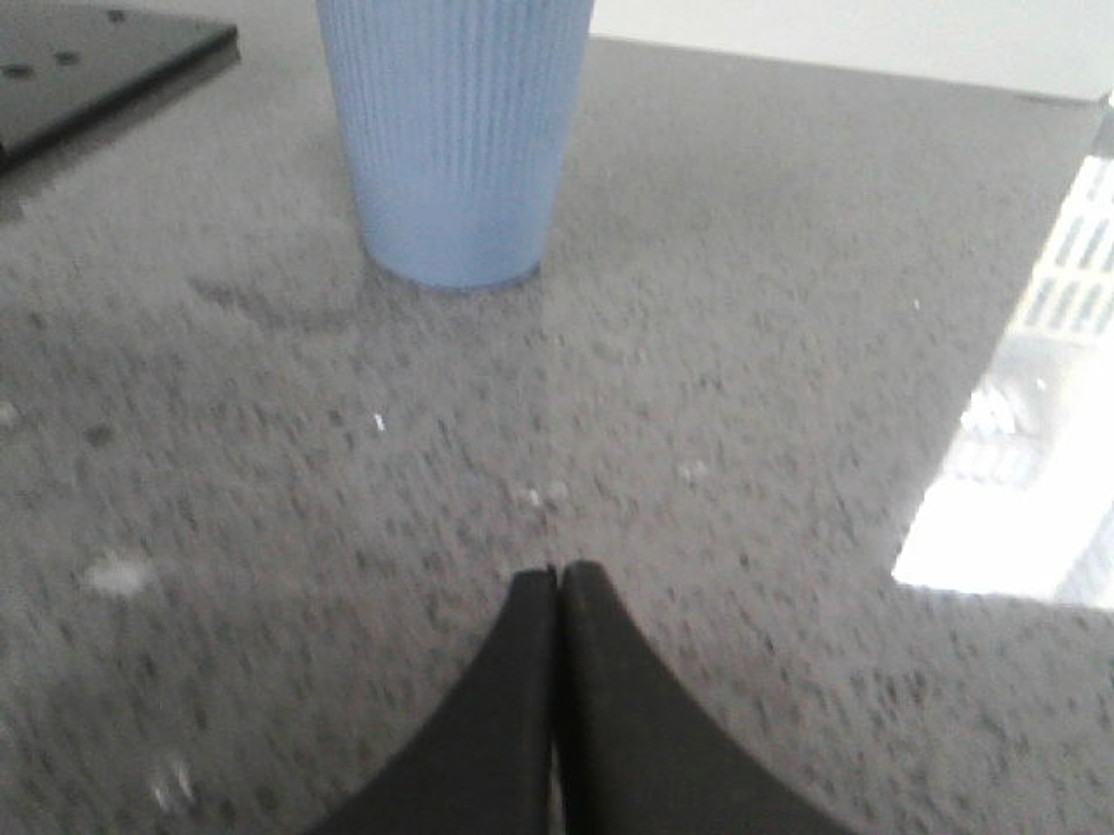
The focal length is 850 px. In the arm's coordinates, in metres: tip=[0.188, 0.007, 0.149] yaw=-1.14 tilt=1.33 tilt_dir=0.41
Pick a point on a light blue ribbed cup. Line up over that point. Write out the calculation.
Light blue ribbed cup: pixel (455, 91)
Spot straight below the gripper: (555, 783)
Offset right in the image ≈ -0.026 m
Offset up in the image ≈ 0.137 m
Image right, in the arm's axes = (cos(yaw), sin(yaw)) = (cos(-1.14), sin(-1.14)) = (0.418, -0.909)
Image up, in the arm's axes = (-sin(yaw), cos(yaw)) = (0.909, 0.418)
Move = offset right × image right + offset up × image up = -0.026 × (0.418, -0.909) + 0.137 × (0.909, 0.418) = (0.114, 0.081) m
Goal = tip + move = (0.188, 0.007) + (0.114, 0.081) = (0.302, 0.088) m
Distance to move = √(0.114² + 0.081²) = 0.140 m
Lined up before moving (within 0.02 m)? 0.140 ≥ 0.02, so no
